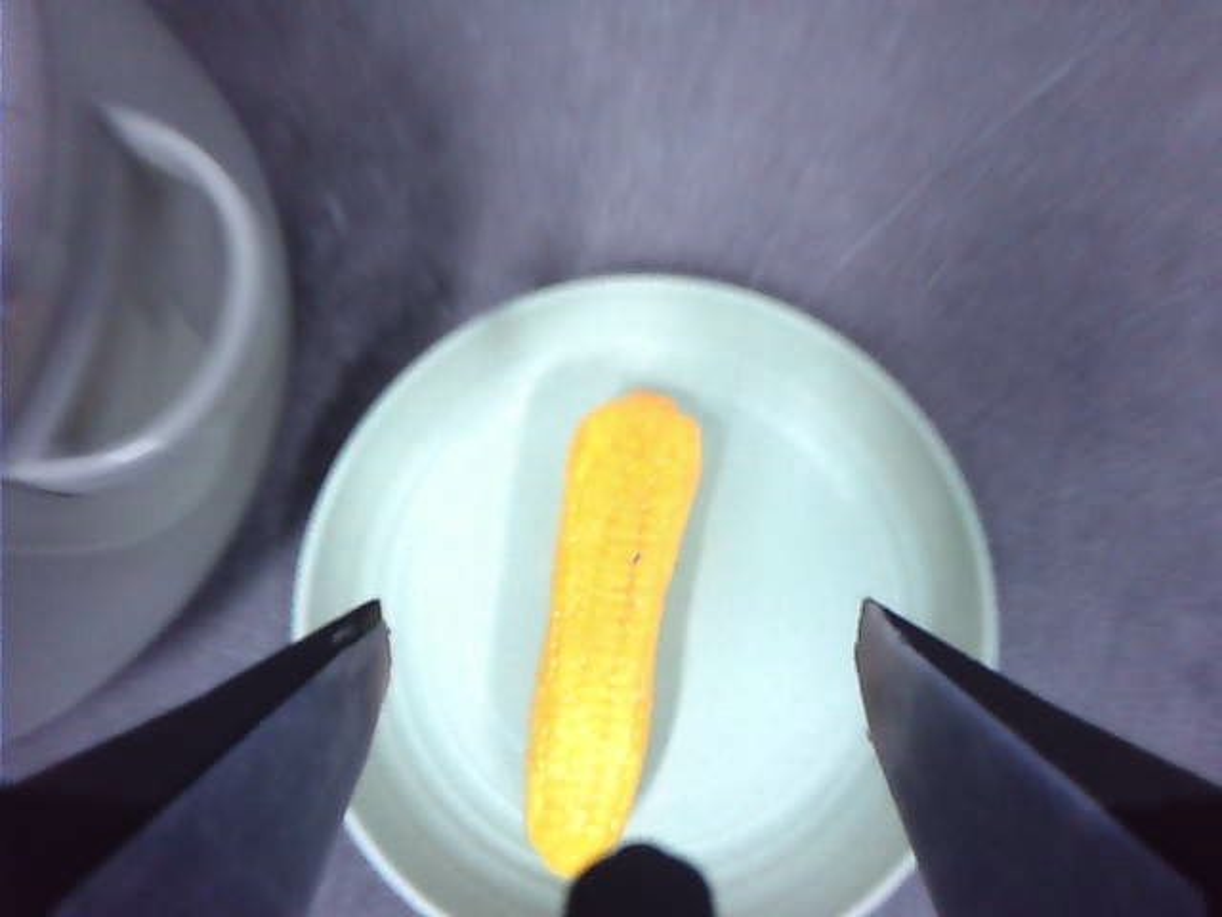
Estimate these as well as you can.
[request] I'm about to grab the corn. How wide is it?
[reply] 1.2 inches.
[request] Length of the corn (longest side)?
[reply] 5.4 inches.
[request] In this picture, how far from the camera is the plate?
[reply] 10.9 inches.
